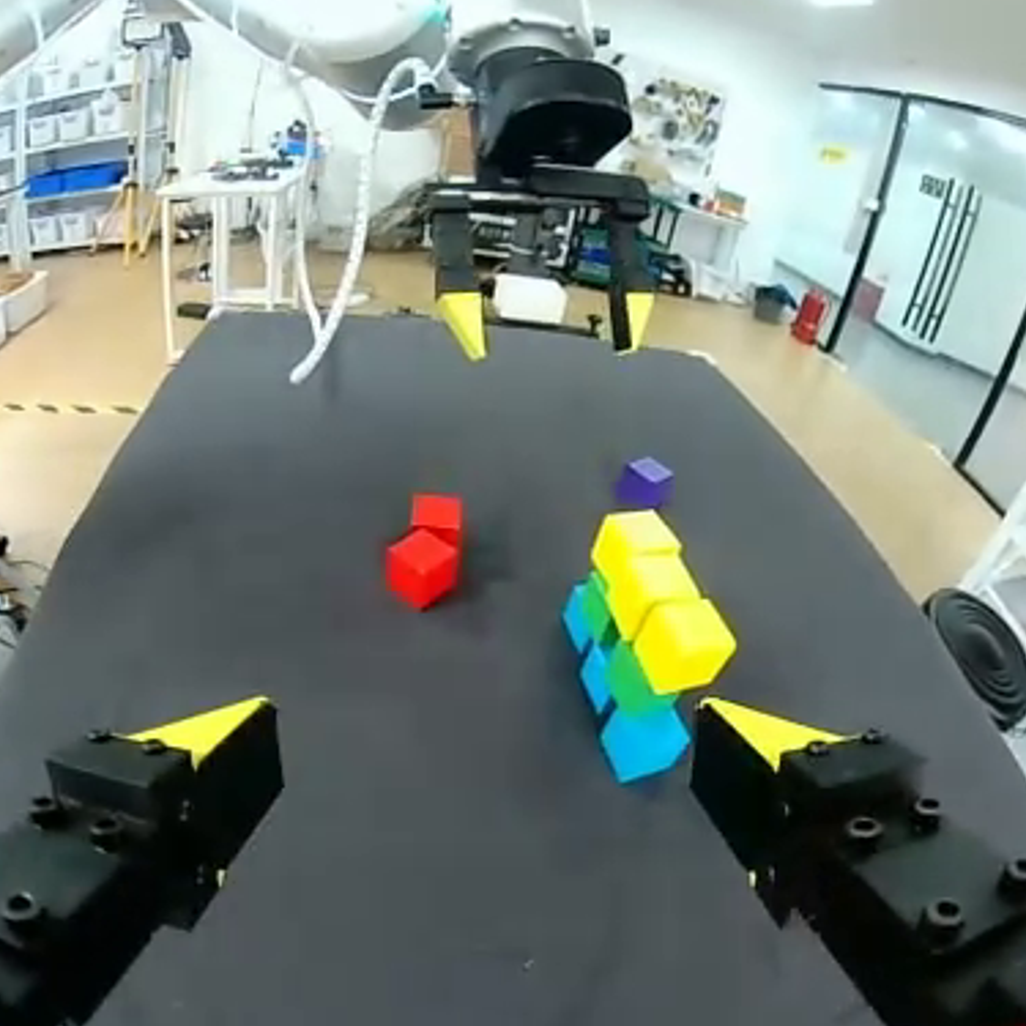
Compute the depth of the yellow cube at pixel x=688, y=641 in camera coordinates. about 22.9 cm
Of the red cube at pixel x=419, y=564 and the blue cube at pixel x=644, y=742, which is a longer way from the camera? the red cube
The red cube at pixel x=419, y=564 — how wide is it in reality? about 4.2 cm
